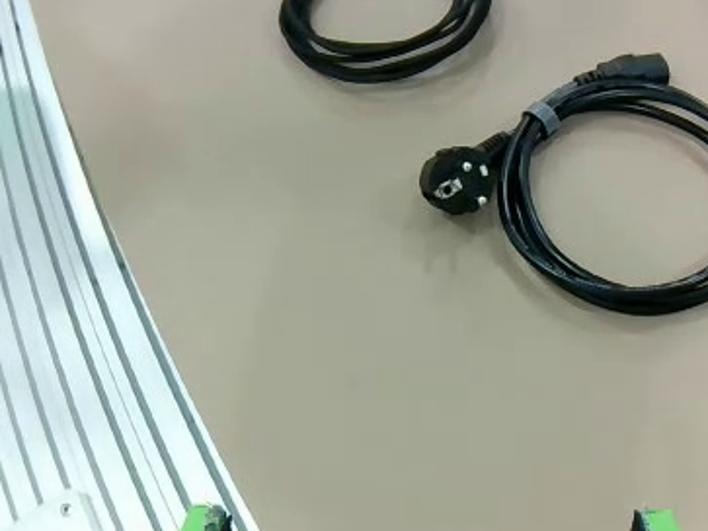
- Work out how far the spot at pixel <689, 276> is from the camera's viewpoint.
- 34.6 centimetres or so.
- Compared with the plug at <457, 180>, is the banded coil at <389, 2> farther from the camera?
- yes
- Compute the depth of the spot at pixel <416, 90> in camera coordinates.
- Estimated at 44.4 centimetres.
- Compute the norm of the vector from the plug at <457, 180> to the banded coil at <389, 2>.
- roughly 18.6 centimetres
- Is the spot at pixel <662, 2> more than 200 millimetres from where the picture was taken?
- yes
